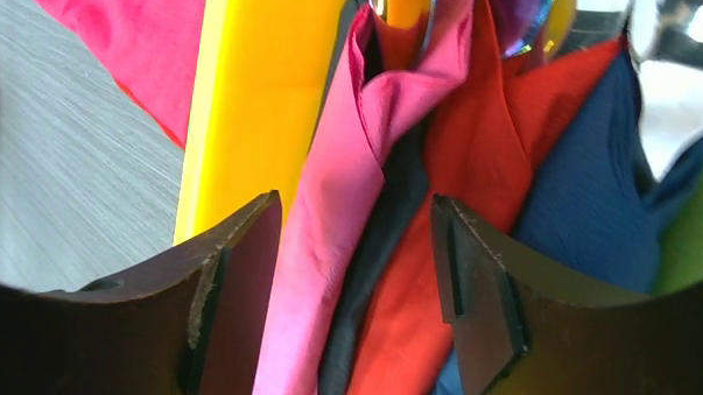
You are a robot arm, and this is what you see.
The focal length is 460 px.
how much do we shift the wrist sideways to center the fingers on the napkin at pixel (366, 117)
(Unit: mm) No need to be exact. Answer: I'd say 3 millimetres right.
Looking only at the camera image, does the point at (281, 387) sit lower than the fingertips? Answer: Yes.
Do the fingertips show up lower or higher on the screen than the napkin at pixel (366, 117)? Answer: In the image, the fingertips appear lower than the napkin at pixel (366, 117).
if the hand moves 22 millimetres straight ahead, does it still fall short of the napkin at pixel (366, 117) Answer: no
